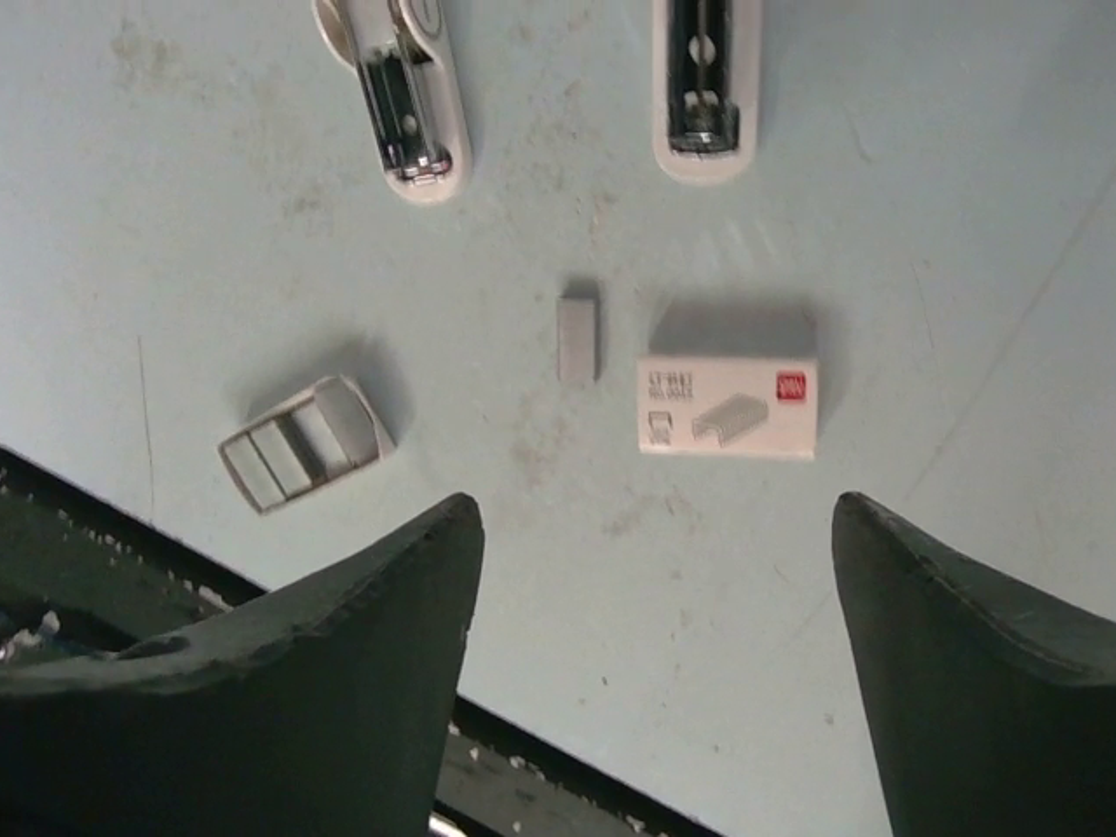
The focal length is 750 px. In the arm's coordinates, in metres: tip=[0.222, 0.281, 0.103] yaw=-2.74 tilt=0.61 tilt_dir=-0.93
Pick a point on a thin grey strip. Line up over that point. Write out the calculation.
Thin grey strip: at (578, 337)
Going straight down, the gripper lands at: (701, 400)
Gap right in the image ≈ -0.040 m
Gap up in the image ≈ 0.017 m
Image right, in the arm's axes = (cos(yaw), sin(yaw)) = (cos(-2.74), sin(-2.74)) = (-0.920, -0.391)
Image up, in the arm's axes = (-sin(yaw), cos(yaw)) = (0.391, -0.920)
Move = gap right · image right + gap up · image up = -0.040 · (-0.920, -0.391) + 0.017 · (0.391, -0.920) = (0.043, 0.000) m
New position = tip + move = (0.222, 0.281) + (0.043, 0.000) = (0.265, 0.281) m
Length of the move = √(0.043² + 0.000²) = 0.043 m
Already lined up (within 0.02 m)? 0.043 ≥ 0.02, so no
